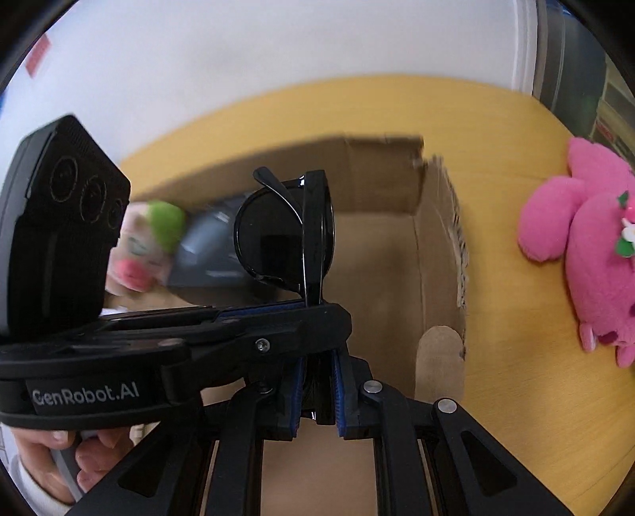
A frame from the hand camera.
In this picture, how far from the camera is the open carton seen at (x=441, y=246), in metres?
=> Around 0.132 metres.
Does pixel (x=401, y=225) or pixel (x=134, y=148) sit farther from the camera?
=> Pixel (x=134, y=148).
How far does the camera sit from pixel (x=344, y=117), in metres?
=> Around 0.290 metres.
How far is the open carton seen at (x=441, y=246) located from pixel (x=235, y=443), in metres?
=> Around 0.140 metres.
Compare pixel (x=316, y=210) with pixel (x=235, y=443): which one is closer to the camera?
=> Pixel (x=235, y=443).
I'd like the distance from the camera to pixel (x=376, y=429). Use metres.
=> Around 0.065 metres.
